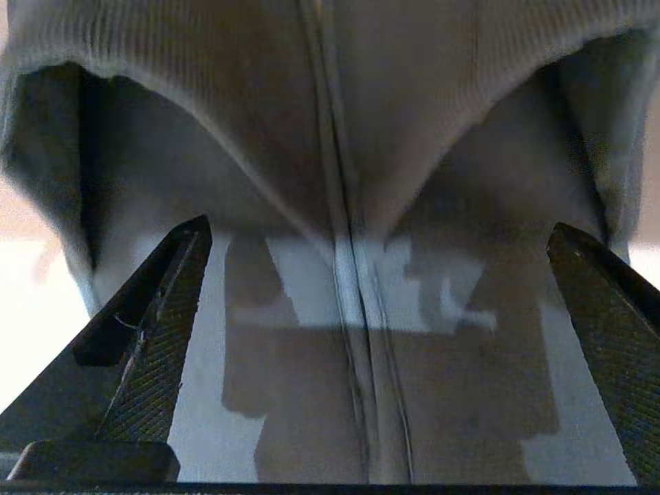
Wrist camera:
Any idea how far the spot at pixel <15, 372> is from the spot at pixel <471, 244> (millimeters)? roughly 216 mm
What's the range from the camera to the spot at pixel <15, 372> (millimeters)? Maybe 214 mm.
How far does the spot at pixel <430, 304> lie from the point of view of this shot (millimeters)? Somewhere near 149 mm.
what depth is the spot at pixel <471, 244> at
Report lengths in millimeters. Around 152 mm.
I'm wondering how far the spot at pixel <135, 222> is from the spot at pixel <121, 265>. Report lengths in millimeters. About 16 mm.
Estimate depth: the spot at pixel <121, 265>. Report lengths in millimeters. Roughly 161 mm from the viewpoint.
